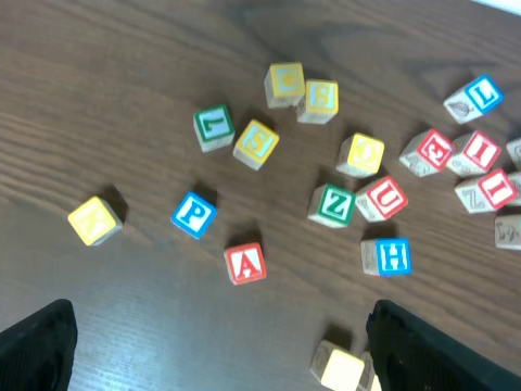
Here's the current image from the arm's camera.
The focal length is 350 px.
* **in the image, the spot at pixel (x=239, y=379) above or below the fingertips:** Below.
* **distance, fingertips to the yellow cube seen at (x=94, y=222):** 0.23 m.
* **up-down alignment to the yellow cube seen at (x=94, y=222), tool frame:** 0.08 m down.
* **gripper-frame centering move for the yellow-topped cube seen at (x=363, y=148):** 0.13 m right; 0.03 m down.
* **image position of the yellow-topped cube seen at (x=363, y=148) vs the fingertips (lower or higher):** Higher.
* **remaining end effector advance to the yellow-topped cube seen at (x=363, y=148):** 0.24 m.
